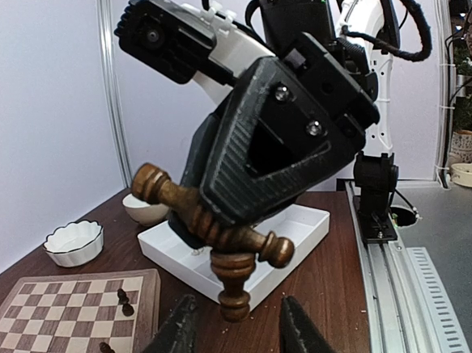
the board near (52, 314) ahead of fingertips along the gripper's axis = 11.7 cm.
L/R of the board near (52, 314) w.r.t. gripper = Left.
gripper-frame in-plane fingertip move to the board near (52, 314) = Left by 27.5 cm, down by 23.5 cm.
